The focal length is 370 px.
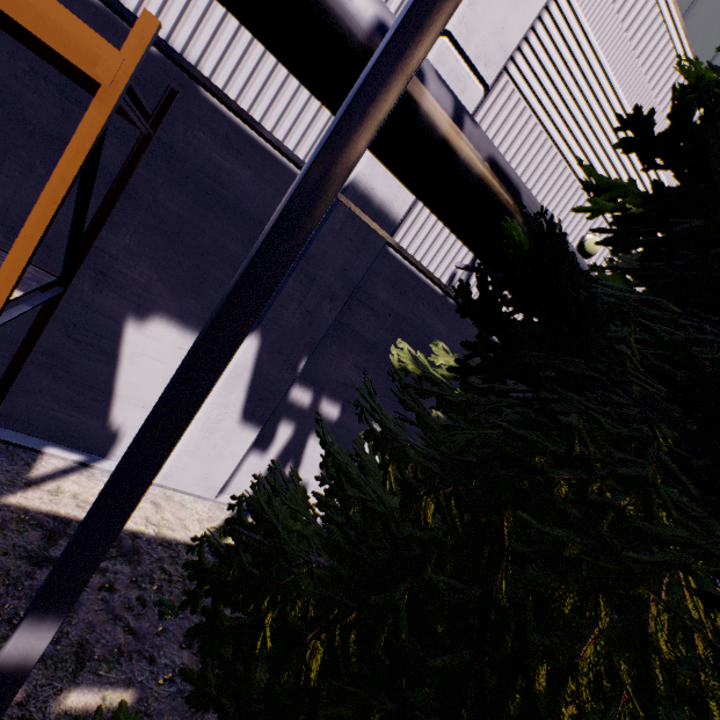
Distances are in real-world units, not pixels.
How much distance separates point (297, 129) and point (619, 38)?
561 cm

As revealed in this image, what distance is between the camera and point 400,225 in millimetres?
5809

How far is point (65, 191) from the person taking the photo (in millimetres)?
2797

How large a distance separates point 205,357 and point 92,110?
2.27m

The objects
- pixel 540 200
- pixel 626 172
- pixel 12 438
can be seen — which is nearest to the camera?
pixel 12 438

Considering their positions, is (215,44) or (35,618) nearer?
(35,618)

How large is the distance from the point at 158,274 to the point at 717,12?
1053 centimetres

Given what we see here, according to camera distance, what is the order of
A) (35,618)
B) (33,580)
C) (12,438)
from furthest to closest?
1. (12,438)
2. (33,580)
3. (35,618)

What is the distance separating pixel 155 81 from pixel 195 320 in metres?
2.78

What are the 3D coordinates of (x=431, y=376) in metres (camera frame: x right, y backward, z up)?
(0.69, -3.53, -0.16)

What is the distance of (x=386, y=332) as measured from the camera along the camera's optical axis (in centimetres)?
638

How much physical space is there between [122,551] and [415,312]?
17.4ft

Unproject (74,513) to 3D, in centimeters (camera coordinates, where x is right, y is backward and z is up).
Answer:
(-343, -450, -185)

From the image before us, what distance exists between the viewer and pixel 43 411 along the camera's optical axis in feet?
16.3

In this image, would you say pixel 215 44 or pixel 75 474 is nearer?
pixel 215 44

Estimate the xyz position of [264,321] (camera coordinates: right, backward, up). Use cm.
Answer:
(-137, -538, 55)

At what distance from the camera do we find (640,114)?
6.82 feet

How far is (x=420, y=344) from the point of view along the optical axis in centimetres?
672

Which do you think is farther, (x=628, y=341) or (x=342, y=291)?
(x=342, y=291)

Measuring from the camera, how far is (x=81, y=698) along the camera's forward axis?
3.08 metres

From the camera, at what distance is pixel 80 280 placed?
4.62 meters

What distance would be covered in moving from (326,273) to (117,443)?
394 cm

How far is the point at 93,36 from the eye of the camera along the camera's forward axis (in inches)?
101
